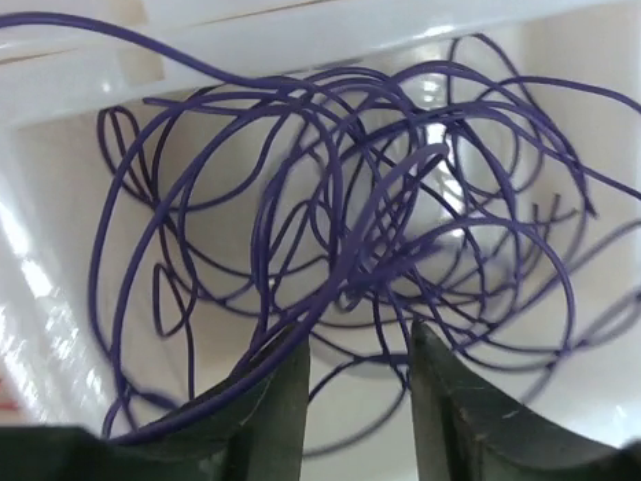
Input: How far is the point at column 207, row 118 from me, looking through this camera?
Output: 17.5 centimetres
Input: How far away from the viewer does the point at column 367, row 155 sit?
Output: 17.6 centimetres
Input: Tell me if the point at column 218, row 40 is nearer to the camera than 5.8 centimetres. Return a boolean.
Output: False
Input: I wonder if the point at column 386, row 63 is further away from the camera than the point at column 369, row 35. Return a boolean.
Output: True
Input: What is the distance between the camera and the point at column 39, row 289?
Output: 10.7 centimetres
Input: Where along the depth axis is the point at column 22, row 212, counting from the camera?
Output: 10.4 centimetres
